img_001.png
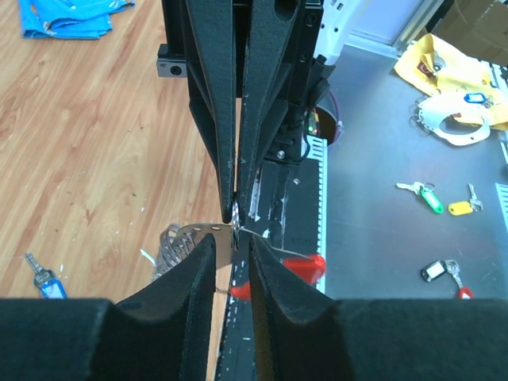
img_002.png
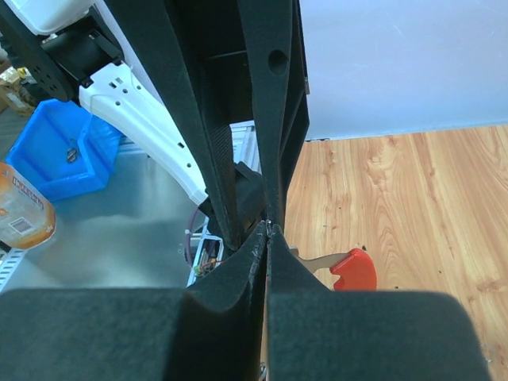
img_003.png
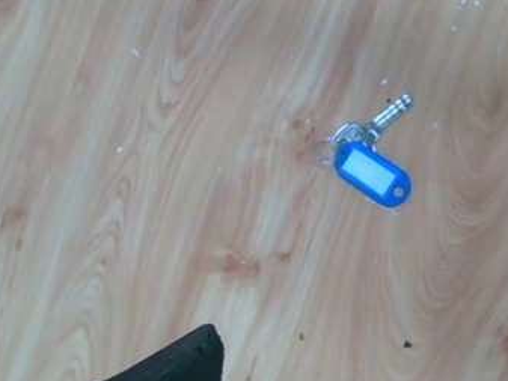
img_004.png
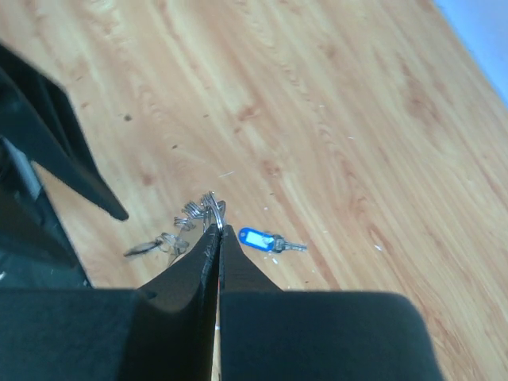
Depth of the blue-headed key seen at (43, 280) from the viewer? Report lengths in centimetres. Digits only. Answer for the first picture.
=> 39.3
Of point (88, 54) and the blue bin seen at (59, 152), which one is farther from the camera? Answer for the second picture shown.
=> blue bin seen at (59, 152)
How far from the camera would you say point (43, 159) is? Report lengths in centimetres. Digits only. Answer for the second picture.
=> 75.5
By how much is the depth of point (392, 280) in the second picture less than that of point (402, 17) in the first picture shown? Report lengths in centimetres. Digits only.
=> 30.3
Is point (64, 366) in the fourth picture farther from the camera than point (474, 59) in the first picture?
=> Nope
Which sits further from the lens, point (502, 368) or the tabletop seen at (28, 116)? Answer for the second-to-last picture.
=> tabletop seen at (28, 116)
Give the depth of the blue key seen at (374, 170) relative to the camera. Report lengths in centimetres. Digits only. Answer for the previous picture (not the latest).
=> 36.1
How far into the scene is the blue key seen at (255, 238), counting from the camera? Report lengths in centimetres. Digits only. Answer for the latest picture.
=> 45.0
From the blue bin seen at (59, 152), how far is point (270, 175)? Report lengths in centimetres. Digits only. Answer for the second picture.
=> 80.3
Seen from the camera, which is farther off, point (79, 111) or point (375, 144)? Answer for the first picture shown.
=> point (375, 144)
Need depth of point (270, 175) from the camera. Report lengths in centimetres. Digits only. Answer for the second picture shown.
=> 14.8
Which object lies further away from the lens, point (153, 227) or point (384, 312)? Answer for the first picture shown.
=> point (153, 227)
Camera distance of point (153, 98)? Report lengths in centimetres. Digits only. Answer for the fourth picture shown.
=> 46.3
